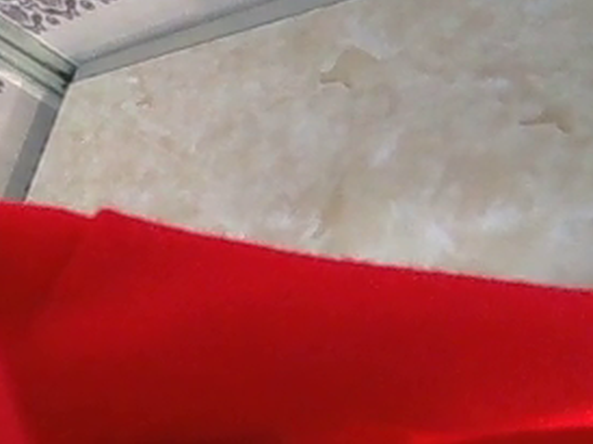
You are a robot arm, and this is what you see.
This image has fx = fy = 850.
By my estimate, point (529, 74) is 44.1 centimetres from the camera.
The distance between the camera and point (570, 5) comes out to 44.3 centimetres.
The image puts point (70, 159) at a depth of 74.2 centimetres.
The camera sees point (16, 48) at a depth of 82.5 centimetres.
